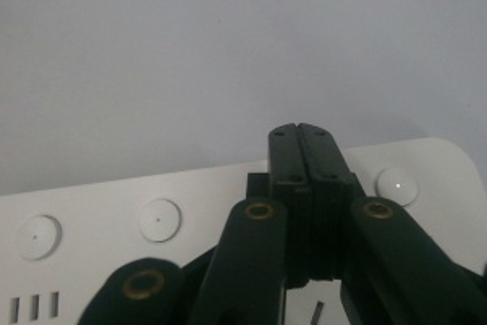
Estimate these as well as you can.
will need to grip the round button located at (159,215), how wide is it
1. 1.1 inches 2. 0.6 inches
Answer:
2.
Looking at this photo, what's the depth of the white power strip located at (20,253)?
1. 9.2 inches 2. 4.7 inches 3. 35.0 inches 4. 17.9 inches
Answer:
2.
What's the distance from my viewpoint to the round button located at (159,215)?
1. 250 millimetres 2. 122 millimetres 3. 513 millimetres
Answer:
2.
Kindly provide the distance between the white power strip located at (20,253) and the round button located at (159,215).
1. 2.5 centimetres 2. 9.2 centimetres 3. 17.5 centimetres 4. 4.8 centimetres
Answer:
4.
